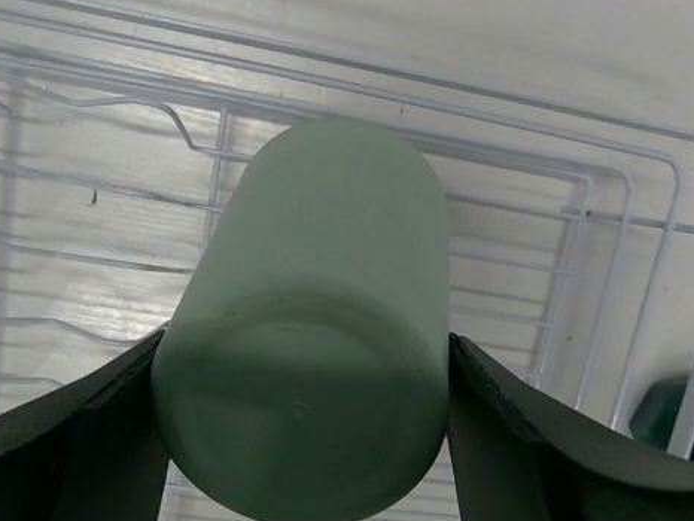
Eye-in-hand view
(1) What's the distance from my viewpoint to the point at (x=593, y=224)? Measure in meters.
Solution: 0.333
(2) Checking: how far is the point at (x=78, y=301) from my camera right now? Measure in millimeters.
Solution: 310
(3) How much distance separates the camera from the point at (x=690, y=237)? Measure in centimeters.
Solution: 34.1
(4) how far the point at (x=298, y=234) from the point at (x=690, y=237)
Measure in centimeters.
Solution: 30.4
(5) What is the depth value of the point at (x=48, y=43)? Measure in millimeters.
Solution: 286
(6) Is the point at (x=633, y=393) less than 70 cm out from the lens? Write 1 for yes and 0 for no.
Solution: 1
